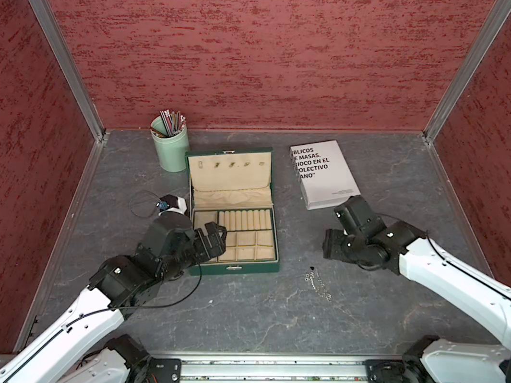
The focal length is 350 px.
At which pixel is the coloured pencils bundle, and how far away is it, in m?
(173, 122), 1.061 m
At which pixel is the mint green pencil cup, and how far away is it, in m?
(172, 151), 1.035 m
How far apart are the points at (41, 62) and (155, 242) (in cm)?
69.5
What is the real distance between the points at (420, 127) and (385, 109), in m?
0.174
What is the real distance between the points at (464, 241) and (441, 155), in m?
0.352
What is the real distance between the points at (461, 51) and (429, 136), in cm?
33.4
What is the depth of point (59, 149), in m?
1.029
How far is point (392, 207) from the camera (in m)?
1.046
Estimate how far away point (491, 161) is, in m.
0.976
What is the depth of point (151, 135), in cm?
102.3
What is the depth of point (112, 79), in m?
1.106
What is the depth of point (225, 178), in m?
0.937
